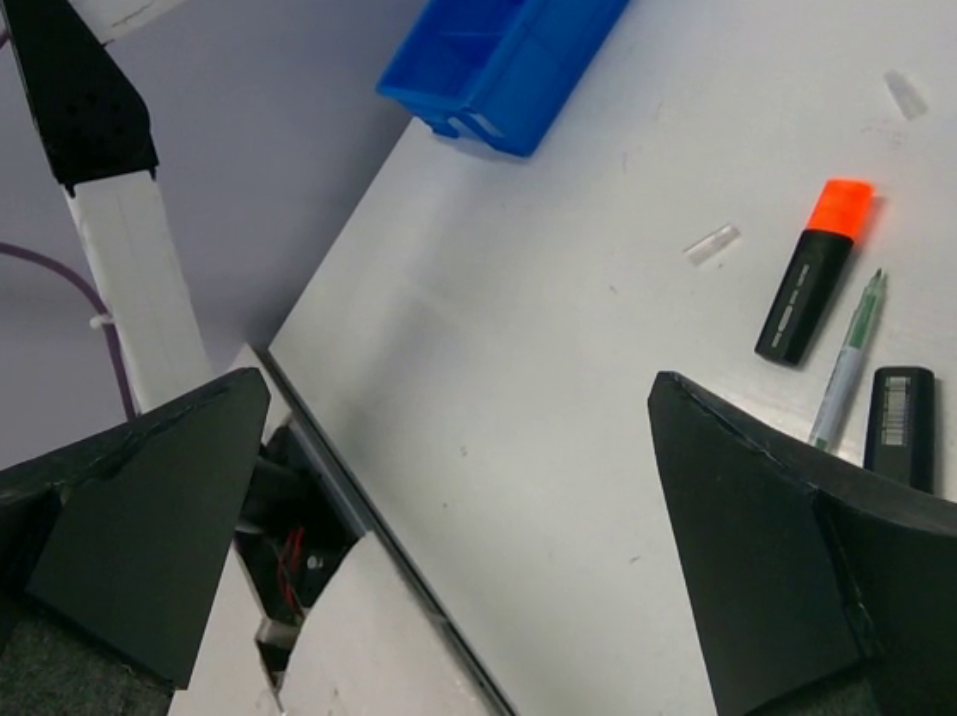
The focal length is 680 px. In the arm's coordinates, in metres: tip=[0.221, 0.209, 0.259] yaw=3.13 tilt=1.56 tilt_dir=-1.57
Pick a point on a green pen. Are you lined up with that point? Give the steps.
Green pen: pixel (849, 363)
Going straight down, the gripper lands at: (851, 605)
Gap right in the image ≈ 0.036 m
Gap up in the image ≈ 0.101 m
Image right, in the arm's axes = (cos(yaw), sin(yaw)) = (cos(3.13), sin(3.13)) = (-1.000, 0.012)
Image up, in the arm's axes = (-sin(yaw), cos(yaw)) = (-0.012, -1.000)
Move = gap right × image right + gap up × image up = 0.036 × (-1.000, 0.012) + 0.101 × (-0.012, -1.000) = (-0.037, -0.101) m
Target = tip + move = (0.221, 0.209) + (-0.037, -0.101) = (0.184, 0.108) m
Distance to move = √((-0.037)² + (-0.101)²) = 0.108 m
Lined up (within 0.02 m)? 0.108 ≥ 0.02, so no
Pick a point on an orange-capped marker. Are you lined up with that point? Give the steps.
Orange-capped marker: pixel (841, 210)
Going straight down, the gripper lands at: (851, 605)
Gap right in the image ≈ 0.062 m
Gap up in the image ≈ 0.181 m
Image right, in the arm's axes = (cos(yaw), sin(yaw)) = (cos(3.13), sin(3.13)) = (-1.000, 0.012)
Image up, in the arm's axes = (-sin(yaw), cos(yaw)) = (-0.012, -1.000)
Move = gap right × image right + gap up × image up = 0.062 × (-1.000, 0.012) + 0.181 × (-0.012, -1.000) = (-0.064, -0.180) m
Target = tip + move = (0.221, 0.209) + (-0.064, -0.180) = (0.157, 0.029) m
Distance to move = √((-0.064)² + (-0.180)²) = 0.191 m
Lined up (within 0.02 m)? 0.191 ≥ 0.02, so no
